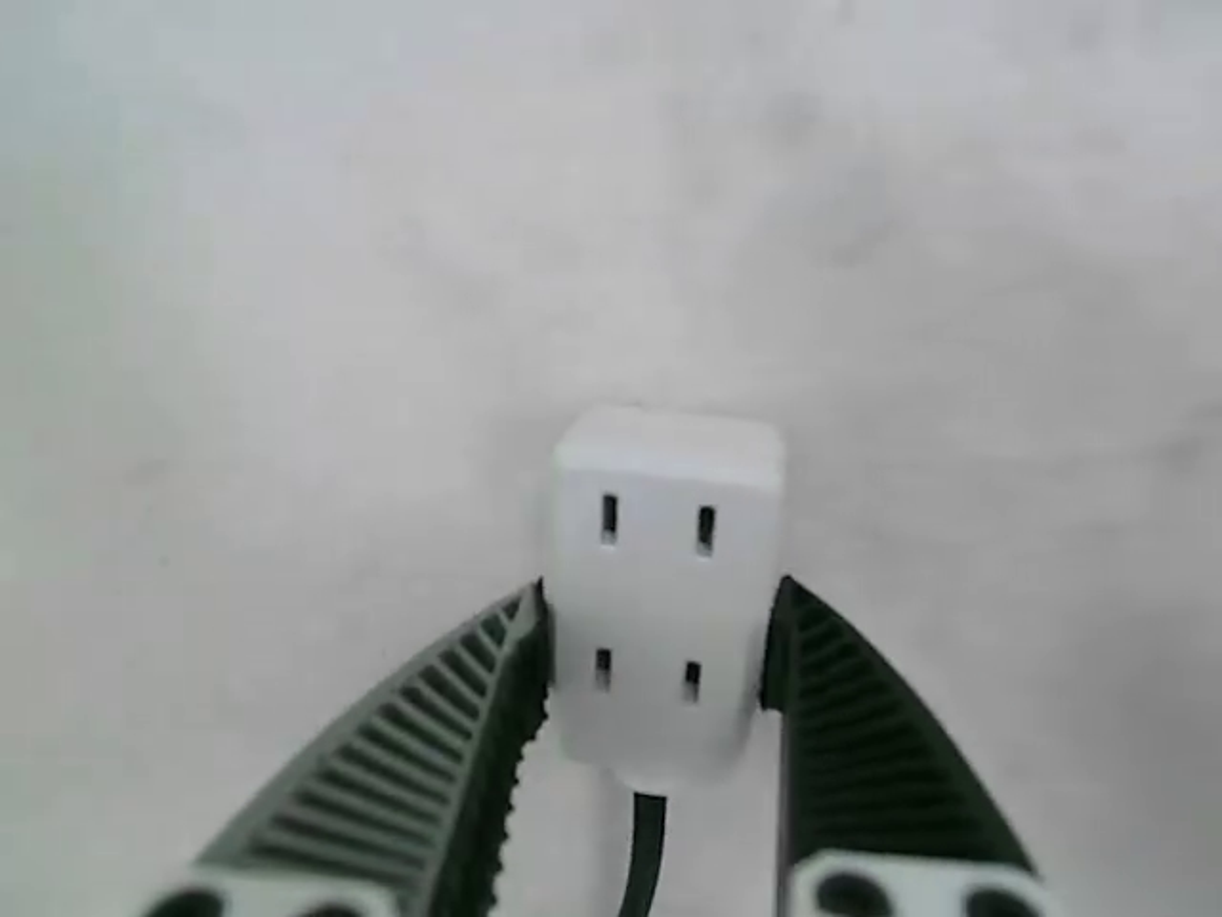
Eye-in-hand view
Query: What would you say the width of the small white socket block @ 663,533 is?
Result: Best guess: 2.9 centimeters.
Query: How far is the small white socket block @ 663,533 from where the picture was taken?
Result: About 10.7 centimeters from the camera.
